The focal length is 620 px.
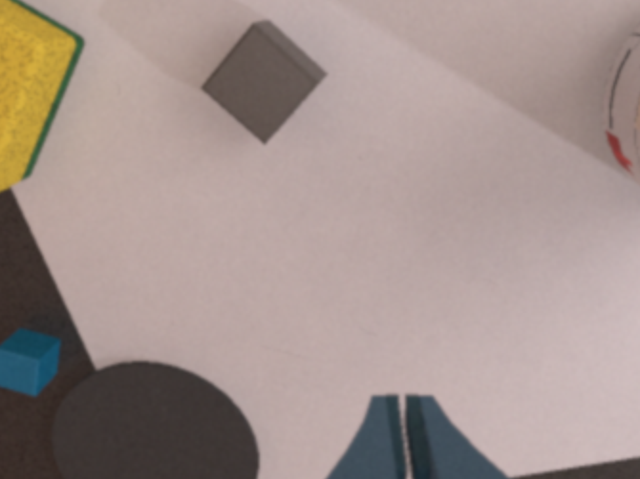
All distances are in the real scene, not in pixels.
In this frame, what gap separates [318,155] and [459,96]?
0.180ft

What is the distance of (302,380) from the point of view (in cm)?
26.3

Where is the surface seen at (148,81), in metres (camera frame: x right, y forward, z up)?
(-0.062, 0.224, 0.058)

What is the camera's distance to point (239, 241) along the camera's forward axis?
24.3 cm

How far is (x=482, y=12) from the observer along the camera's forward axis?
201mm

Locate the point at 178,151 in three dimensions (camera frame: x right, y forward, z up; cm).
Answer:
(-5.3, 23.2, 3.3)

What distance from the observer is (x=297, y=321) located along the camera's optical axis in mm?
253

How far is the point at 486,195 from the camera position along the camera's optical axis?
0.224m

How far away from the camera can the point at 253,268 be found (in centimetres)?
24.6

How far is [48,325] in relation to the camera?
0.269 metres

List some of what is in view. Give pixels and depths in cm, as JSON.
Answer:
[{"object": "coaster", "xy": [155, 449], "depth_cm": 28.1}, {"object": "cube", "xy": [27, 361], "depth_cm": 25.5}, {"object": "block", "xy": [264, 79], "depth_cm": 19.1}]

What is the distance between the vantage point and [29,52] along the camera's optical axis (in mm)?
195
